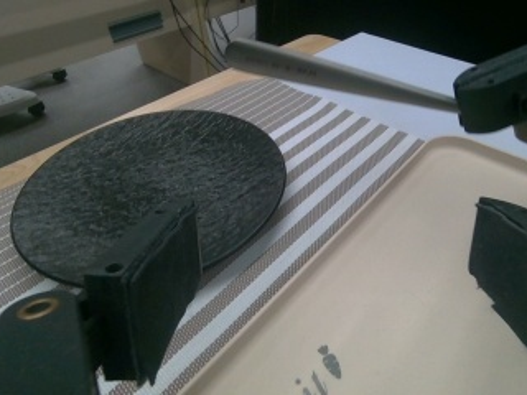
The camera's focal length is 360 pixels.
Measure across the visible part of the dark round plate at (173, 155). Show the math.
Actual span: about 20.3 cm
Edge pixels: (12, 215), (285, 173)
Span in pixels = sqrt((285 - 12)^2 + (215 - 173)^2) = 276 px
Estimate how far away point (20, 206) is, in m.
0.26
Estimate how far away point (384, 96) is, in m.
0.15
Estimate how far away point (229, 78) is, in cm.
51.4
